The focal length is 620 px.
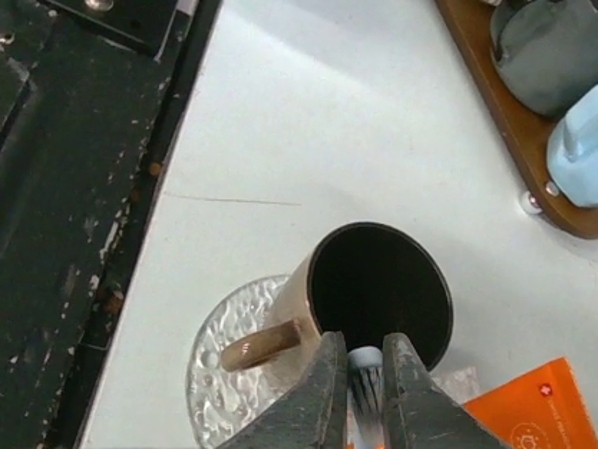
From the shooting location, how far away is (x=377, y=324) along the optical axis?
284 millimetres

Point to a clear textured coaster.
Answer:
[220,362]

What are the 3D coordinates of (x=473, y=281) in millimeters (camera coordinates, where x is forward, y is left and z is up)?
(384, -112, -37)

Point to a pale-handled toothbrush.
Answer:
(366, 432)

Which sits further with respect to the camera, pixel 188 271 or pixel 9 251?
pixel 188 271

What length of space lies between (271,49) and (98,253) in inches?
6.98

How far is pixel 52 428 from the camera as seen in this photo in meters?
0.256

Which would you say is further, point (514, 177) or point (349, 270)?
point (514, 177)

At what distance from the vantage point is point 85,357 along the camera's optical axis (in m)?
0.274

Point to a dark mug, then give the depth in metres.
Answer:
(380, 287), 0.276 metres

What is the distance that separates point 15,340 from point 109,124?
0.118 metres

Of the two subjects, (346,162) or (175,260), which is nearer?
(175,260)

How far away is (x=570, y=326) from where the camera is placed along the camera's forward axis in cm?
40.4

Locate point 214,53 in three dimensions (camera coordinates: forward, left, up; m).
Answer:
(0.378, 0.048, 0.099)

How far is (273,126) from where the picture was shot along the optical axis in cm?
37.3

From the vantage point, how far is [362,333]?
292 millimetres

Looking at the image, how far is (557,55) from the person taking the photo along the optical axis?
39.6cm

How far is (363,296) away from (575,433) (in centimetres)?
12.9

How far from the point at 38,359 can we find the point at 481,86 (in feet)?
1.096

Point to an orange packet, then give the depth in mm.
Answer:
[528, 409], 182 mm

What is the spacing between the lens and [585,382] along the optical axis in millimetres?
388
